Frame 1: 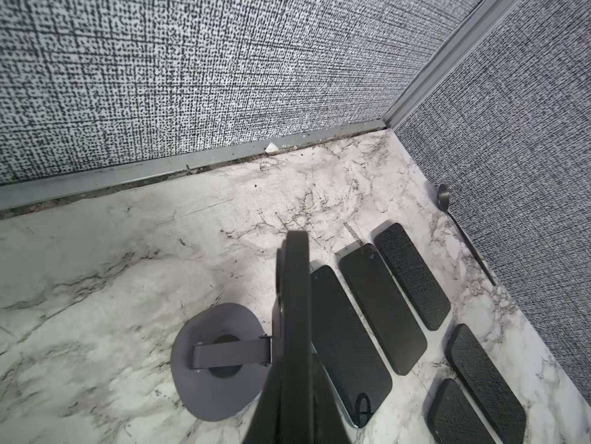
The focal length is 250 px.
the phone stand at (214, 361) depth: 19.7 centimeters.
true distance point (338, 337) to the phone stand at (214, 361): 13.2 centimeters.
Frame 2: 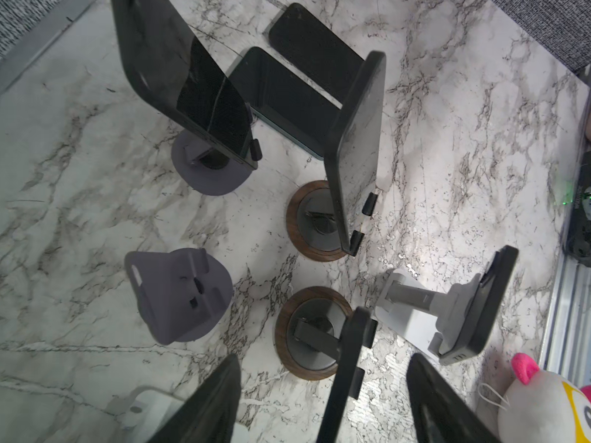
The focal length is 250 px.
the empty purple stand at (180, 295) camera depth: 19.6 centimeters.
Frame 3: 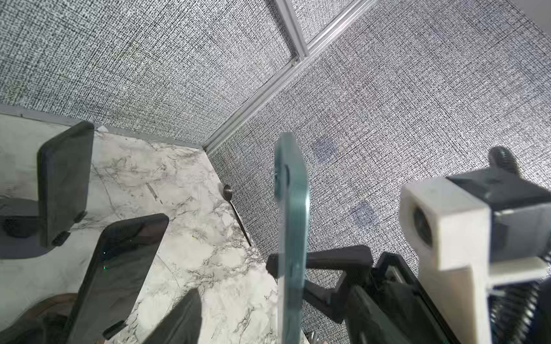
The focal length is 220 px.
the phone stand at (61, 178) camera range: 22.9 centimeters.
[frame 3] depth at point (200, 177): 67.4 centimeters.
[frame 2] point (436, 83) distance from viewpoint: 36.9 centimeters.
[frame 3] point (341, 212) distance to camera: 69.8 centimeters.
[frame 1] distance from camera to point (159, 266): 22.2 centimeters.
